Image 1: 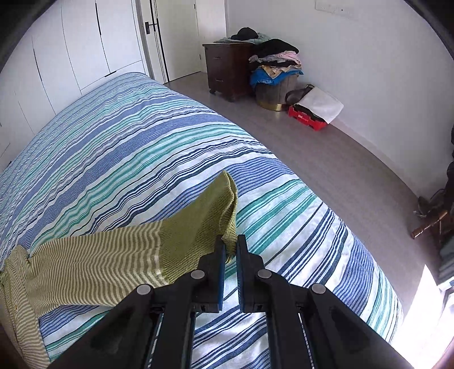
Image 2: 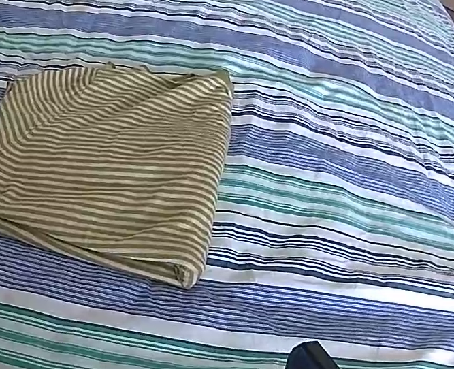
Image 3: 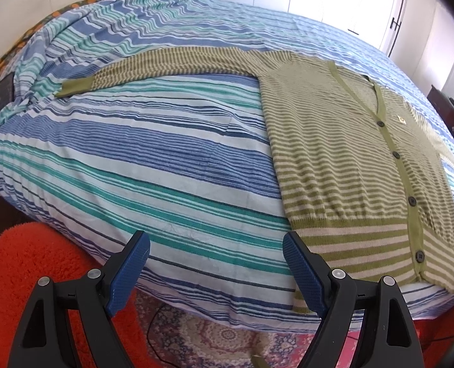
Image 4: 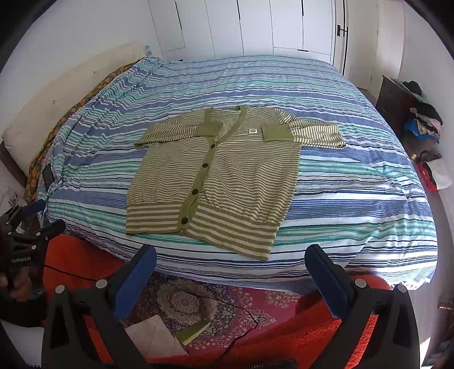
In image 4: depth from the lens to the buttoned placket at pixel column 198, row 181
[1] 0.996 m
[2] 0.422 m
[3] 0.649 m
2
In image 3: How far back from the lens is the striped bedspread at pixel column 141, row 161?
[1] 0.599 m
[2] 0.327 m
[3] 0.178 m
3
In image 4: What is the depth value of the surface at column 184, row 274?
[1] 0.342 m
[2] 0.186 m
1
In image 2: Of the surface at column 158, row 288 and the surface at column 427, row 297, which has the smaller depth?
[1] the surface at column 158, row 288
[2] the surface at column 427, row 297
1
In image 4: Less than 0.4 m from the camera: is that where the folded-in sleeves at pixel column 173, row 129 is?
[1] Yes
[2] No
2
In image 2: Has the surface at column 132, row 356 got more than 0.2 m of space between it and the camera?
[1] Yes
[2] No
1
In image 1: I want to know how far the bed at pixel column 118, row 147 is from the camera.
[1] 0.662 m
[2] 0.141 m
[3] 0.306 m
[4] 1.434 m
3
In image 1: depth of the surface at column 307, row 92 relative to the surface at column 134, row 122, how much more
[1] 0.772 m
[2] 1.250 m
1
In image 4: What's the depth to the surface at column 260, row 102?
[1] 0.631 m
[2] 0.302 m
1
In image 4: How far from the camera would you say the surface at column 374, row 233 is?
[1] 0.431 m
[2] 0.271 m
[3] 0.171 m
2
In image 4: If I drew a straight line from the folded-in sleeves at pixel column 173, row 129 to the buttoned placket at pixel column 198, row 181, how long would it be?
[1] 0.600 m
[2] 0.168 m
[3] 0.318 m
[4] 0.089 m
3
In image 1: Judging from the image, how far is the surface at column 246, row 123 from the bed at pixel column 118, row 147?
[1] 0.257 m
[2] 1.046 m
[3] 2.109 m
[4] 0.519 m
2
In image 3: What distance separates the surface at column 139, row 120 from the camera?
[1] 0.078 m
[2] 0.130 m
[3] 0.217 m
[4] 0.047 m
3
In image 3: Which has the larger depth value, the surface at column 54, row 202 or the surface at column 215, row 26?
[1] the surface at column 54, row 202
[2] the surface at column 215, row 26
2
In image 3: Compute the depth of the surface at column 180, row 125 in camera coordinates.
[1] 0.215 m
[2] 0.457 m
1
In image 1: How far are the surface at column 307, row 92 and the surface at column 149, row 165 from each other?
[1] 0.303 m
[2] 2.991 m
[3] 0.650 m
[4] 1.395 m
4
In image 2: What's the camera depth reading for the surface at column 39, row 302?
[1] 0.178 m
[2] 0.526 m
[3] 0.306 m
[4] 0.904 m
3
